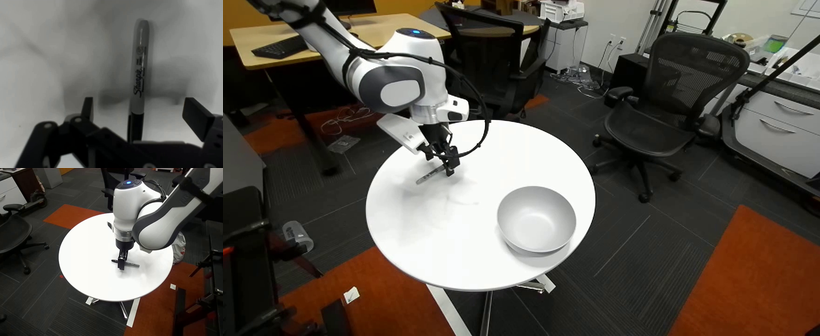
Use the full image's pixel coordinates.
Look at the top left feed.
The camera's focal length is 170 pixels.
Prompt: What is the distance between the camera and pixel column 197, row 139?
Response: 19.7 cm.

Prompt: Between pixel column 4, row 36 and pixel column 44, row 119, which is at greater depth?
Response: Pixel column 44, row 119.

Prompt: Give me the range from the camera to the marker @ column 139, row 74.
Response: 16.1 cm.

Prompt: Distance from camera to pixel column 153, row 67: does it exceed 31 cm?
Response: No.

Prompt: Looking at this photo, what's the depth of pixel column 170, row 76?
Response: 17.0 cm.

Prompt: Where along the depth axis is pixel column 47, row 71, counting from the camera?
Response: 15.9 cm.

